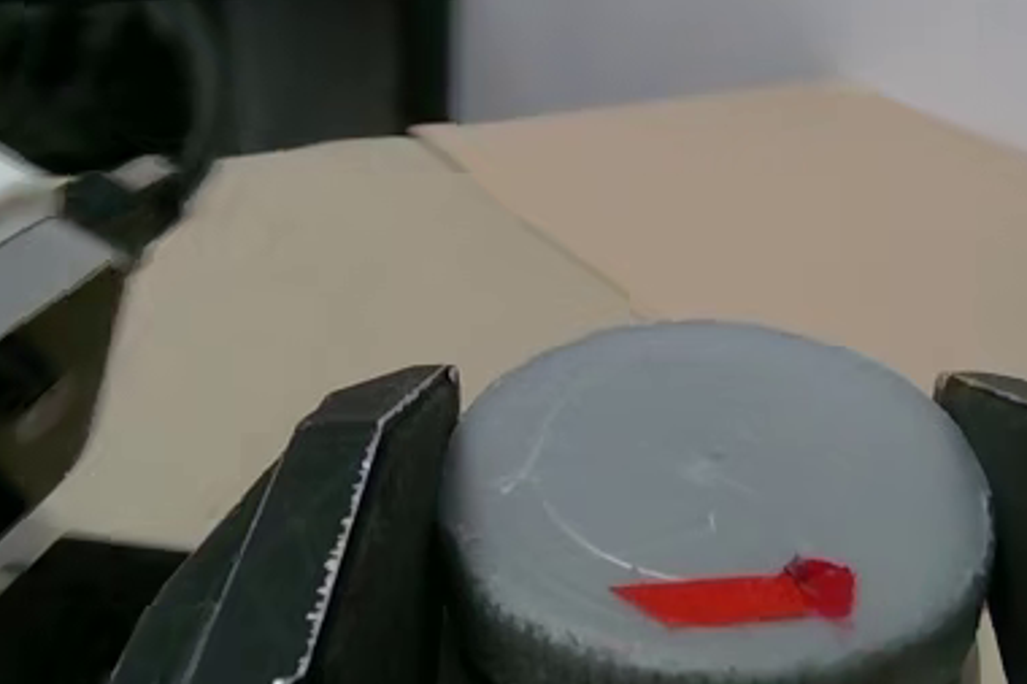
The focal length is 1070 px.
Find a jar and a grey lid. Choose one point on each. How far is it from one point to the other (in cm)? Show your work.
Jar: pixel (717, 531), depth ~ 8.1 cm
Grey lid: pixel (693, 450), depth ~ 9.0 cm
Difference across the image ~ 0.5 cm
Depth difference = 9.0 - 8.1 = 0.9 cm
Total distance = sqrt(difference across the image**2 + depth difference**2) = sqrt(0.5**2 + 0.9**2) = 1.0 cm
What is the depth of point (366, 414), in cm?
8.1
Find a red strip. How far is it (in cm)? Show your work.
Position in the image: (812, 588)
Edges: (629, 602), (855, 585)
Span in the image = sqrt((855 - 629)**2 + (602 - 585)**2) = 227 px
True span ~ 1.6 cm
Depth = focal length * true span / span in the image = 1070 * 1.6 / 227 = 7.5 cm
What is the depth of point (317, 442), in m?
0.08
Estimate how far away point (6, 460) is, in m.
0.13
